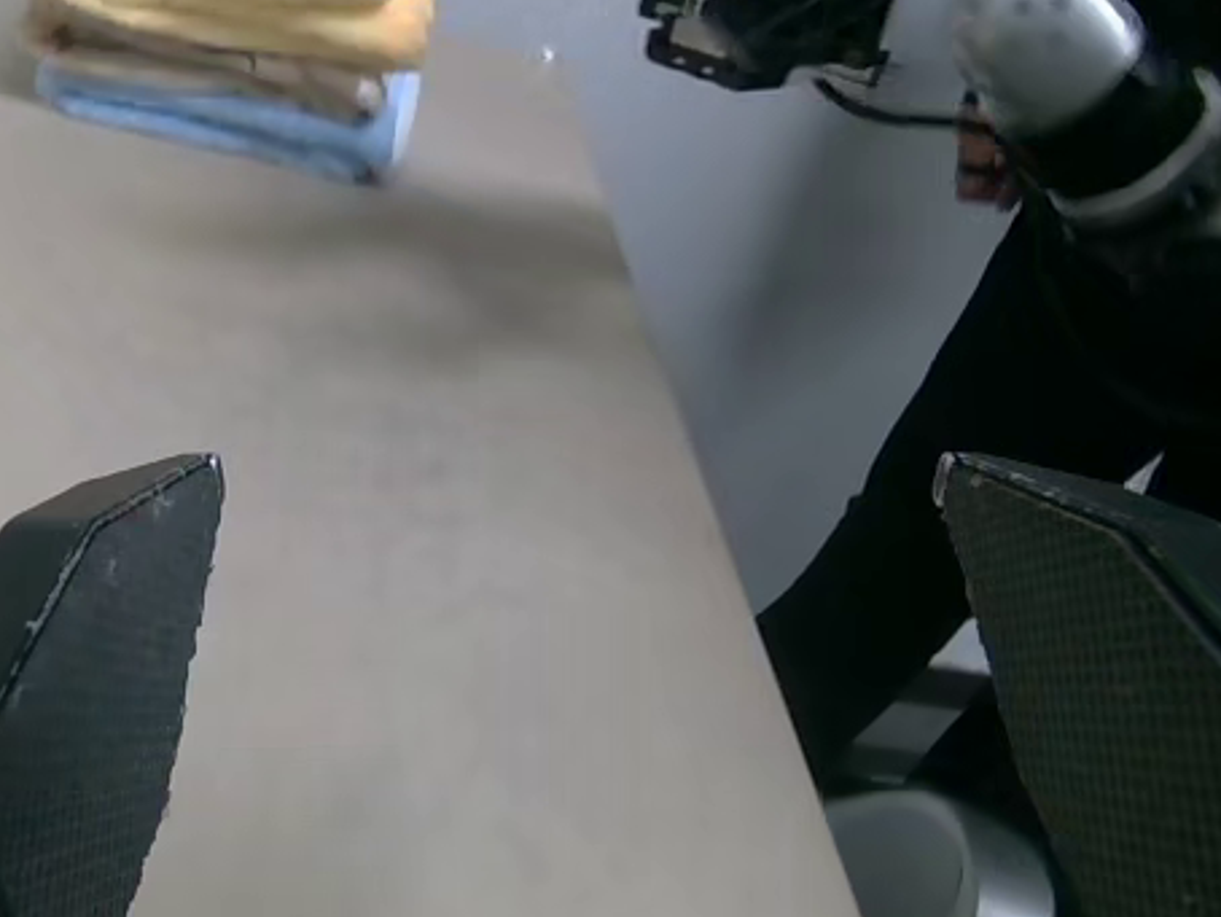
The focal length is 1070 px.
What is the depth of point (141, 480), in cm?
9.1
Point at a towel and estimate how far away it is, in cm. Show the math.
Pixel: (224, 122)
Edge pixels: (88, 119), (411, 128)
Apparent size = √((411 − 88)² + (128 − 119)²) = 323 px
Actual size ≈ 14.7 cm
Distance = focal length × actual size ÷ apparent size = 1070 × 14.7 ÷ 323 = 48.7 cm
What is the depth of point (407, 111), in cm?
51.4
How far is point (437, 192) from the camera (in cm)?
52.0
